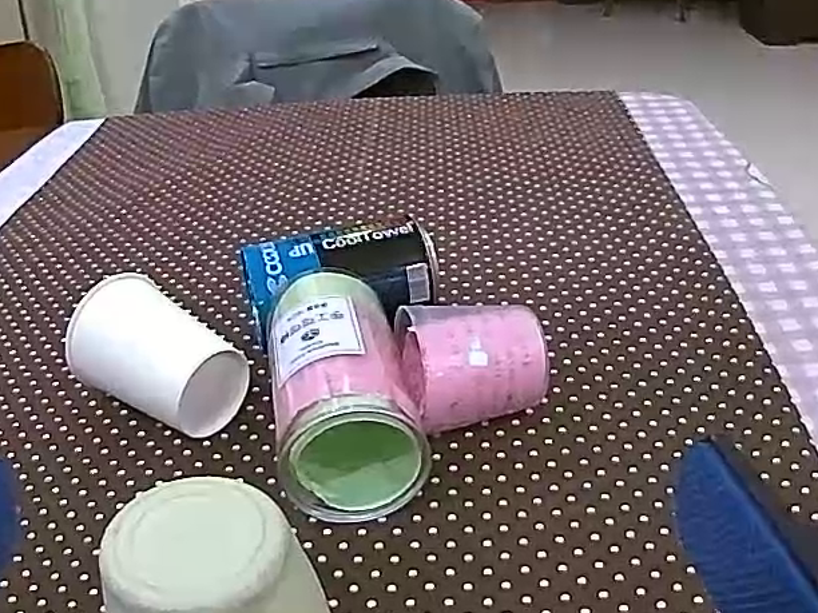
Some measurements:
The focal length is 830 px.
Prompt: Would light from a torch held at the white paper cup seen at column 150, row 353 have to travel right or left across the picture to reach the pink cup seen at column 469, row 365?
Response: right

Prompt: Would light from a torch held at the pink cup seen at column 469, row 365 have to travel right or left across the picture to reach the white paper cup seen at column 150, row 353?
Response: left

